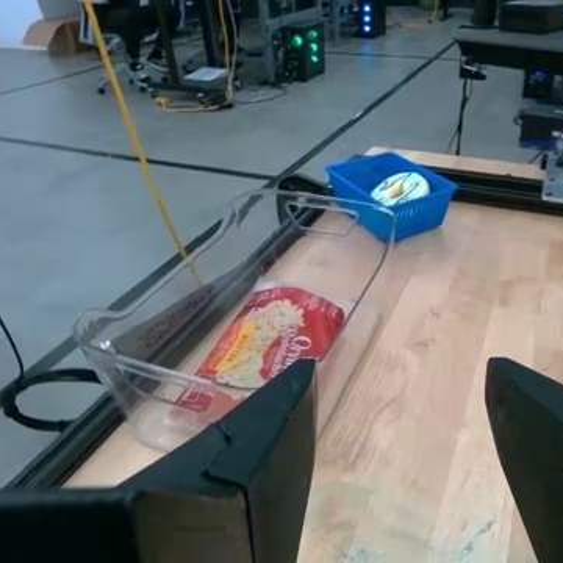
How far the fingers are from the red food packet @ (283,327)? Round it. Tell me briefly. -> About 35 cm straight-line.
